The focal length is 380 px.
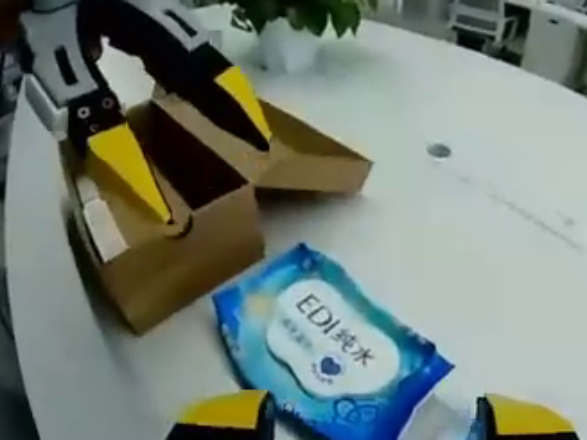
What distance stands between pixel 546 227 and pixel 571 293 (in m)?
0.106

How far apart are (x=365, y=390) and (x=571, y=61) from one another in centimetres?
322.3

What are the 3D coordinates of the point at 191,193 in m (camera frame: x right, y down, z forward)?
(-0.132, -0.034, 0.473)

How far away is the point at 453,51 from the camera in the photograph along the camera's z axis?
0.952 m

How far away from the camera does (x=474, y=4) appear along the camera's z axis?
257.6 cm

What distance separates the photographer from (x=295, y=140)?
0.509 metres

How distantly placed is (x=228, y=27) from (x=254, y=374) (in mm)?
1252

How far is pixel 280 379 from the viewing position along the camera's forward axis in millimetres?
262

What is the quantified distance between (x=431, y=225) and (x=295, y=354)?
22.7cm

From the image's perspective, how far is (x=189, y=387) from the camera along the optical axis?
28.4 centimetres

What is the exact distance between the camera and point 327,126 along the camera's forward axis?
0.593m

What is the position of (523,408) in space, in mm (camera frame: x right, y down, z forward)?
(60, 53, 81)

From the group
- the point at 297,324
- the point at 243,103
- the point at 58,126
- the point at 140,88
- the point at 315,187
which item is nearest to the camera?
the point at 58,126

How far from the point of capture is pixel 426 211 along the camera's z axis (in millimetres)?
426

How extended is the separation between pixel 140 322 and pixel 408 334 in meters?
0.231

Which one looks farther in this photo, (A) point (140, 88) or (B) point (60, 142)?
(A) point (140, 88)

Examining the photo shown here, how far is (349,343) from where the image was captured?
0.272 m

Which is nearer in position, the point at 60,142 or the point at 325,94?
the point at 60,142

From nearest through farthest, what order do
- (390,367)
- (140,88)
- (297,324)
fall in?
1. (390,367)
2. (297,324)
3. (140,88)

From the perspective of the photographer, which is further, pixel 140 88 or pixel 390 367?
pixel 140 88

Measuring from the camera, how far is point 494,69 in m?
0.845

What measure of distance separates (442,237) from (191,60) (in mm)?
316

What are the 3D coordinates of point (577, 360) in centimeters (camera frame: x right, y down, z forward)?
(24.8, 13.0, 25.5)
